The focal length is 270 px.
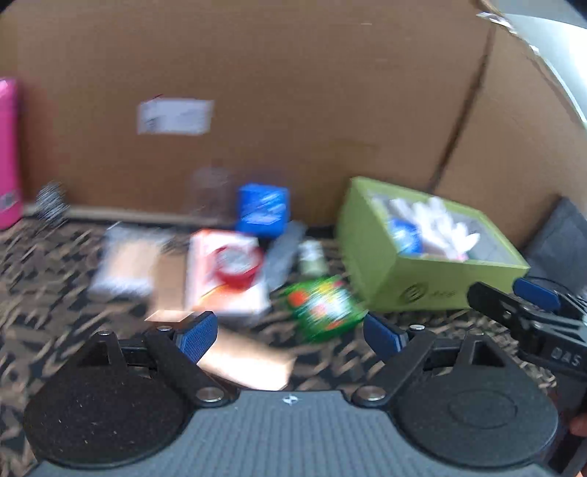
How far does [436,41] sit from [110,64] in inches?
16.07

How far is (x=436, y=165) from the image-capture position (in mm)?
379

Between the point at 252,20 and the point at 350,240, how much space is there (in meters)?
0.298

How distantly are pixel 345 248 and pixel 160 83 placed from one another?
0.313 meters

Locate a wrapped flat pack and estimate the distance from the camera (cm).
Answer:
(128, 261), 24.7 cm

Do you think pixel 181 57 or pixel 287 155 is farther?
pixel 287 155

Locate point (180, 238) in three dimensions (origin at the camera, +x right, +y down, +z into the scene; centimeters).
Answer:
(-13.1, -1.2, 30.9)

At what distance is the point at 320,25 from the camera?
22.9 centimetres

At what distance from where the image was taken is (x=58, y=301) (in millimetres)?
185

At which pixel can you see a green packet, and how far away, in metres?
[323, 308], 0.253 metres

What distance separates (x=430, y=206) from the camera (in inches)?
15.11

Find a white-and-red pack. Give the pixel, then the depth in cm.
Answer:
(241, 298), 23.8 cm

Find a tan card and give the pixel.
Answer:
[245,359]

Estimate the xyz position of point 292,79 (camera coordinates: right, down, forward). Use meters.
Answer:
(0.004, -0.193, 0.270)

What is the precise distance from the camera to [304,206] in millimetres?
381

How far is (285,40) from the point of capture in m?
0.237

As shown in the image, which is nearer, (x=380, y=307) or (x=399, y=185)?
(x=380, y=307)

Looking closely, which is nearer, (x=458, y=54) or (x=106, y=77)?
(x=106, y=77)

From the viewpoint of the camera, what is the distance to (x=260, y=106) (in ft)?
0.932

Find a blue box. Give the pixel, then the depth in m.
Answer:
[262, 210], 0.310 m

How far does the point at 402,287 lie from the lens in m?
0.270

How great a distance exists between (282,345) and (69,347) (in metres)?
0.189
